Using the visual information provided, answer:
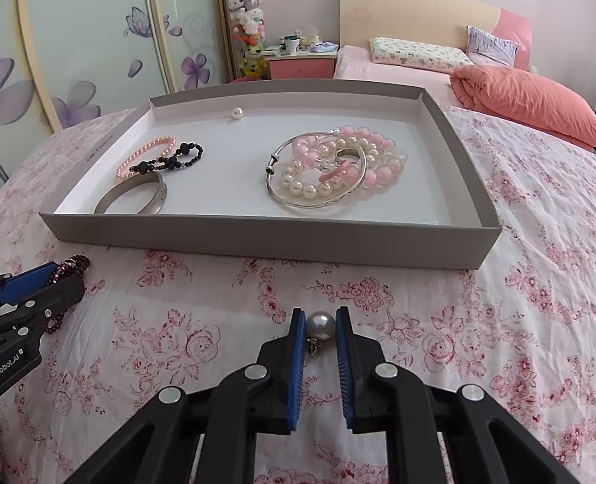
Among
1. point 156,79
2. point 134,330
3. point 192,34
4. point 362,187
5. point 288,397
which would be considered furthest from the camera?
point 192,34

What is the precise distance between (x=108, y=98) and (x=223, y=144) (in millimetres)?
1194

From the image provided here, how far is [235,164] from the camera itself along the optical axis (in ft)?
0.716

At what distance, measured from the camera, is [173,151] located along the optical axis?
0.247 metres

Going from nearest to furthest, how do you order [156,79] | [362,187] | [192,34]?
[362,187] → [156,79] → [192,34]

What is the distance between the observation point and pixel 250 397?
0.066 metres

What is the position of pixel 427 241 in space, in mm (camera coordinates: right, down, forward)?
(60, 0, 123)

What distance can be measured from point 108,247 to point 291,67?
187.5cm

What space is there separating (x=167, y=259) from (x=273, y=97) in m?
0.208

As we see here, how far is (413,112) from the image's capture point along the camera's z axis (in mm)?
252

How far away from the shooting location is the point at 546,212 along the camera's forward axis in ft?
0.532

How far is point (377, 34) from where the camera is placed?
154.5cm

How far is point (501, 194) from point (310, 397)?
0.200m

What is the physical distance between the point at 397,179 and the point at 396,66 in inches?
61.49

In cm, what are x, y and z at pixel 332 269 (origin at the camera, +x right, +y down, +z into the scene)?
(1.8, 1.4, 14.7)

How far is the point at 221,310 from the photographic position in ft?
0.448

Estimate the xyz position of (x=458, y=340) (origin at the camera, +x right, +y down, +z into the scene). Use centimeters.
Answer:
(7.6, 4.7, 11.3)

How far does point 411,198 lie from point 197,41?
1949mm

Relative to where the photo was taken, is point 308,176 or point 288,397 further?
point 308,176

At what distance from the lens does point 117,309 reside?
0.459 ft

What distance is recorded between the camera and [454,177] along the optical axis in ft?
0.563

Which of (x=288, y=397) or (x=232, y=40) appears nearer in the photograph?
(x=288, y=397)

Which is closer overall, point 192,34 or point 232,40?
point 192,34
